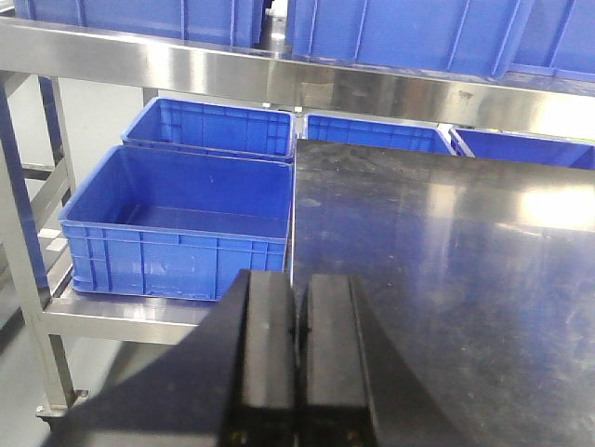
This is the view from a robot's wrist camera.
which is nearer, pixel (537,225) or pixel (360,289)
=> Pixel (360,289)
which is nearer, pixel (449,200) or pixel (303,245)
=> Pixel (303,245)
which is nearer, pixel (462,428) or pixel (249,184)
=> Pixel (462,428)
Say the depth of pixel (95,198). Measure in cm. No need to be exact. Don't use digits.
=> Ninety-six centimetres
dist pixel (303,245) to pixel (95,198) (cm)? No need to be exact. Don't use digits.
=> Sixty-six centimetres
